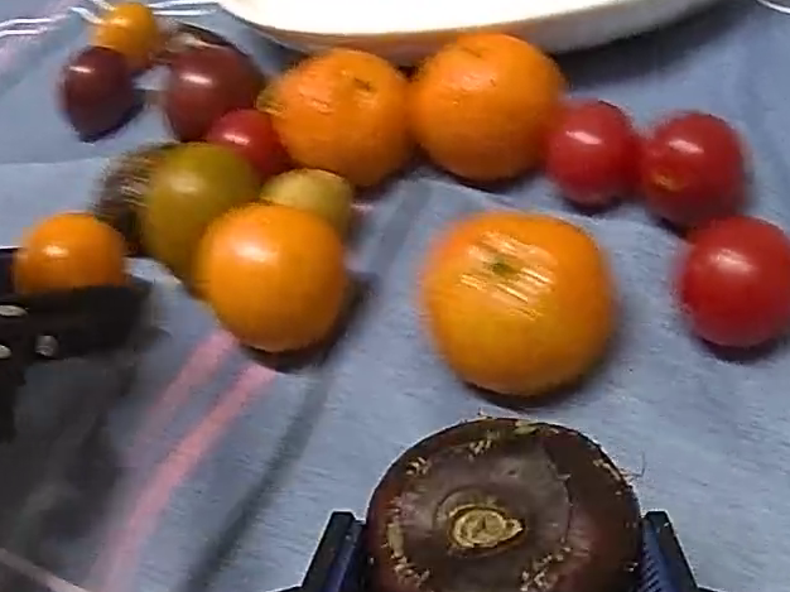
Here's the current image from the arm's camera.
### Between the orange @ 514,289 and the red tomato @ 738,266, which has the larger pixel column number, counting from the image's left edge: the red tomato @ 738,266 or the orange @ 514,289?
the red tomato

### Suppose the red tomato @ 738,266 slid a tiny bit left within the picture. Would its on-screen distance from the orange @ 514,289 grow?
no

